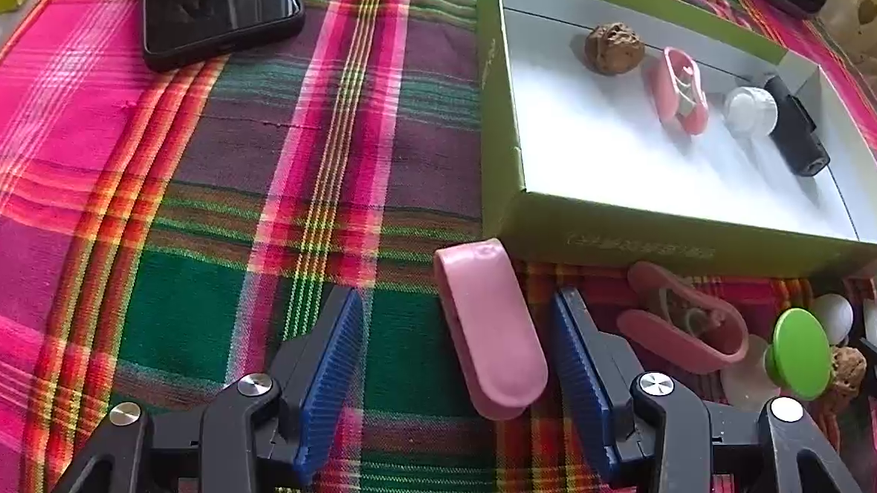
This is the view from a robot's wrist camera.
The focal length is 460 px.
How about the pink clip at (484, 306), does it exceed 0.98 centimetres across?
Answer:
yes
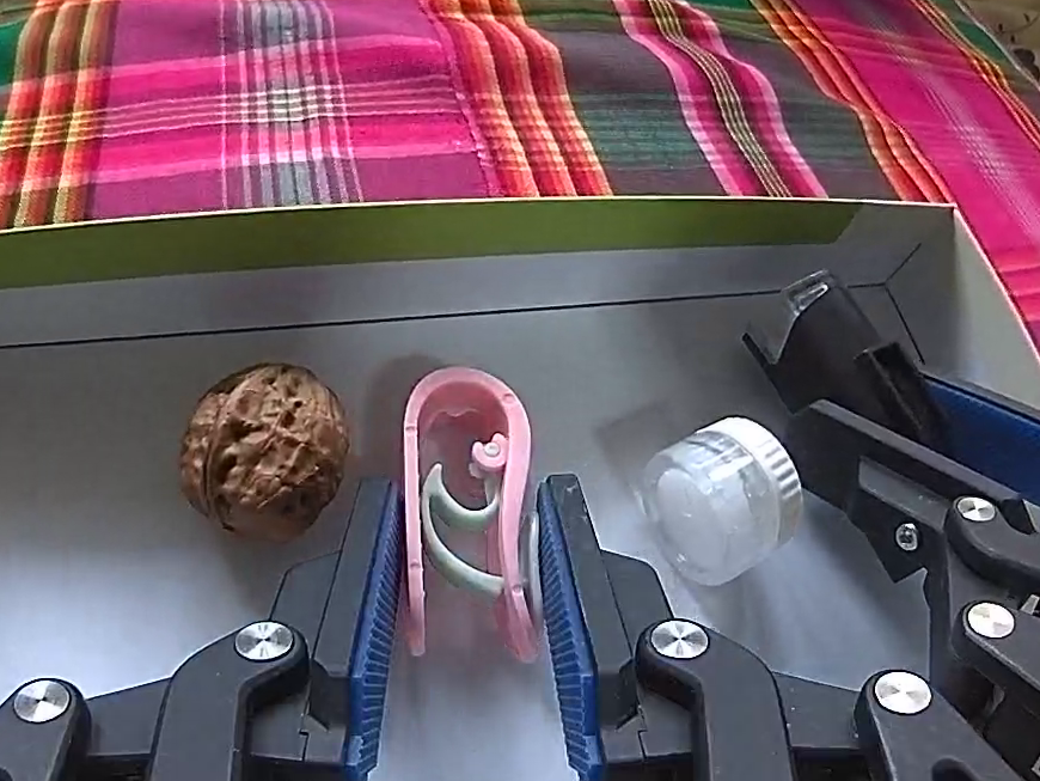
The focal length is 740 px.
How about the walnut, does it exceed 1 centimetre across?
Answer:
yes
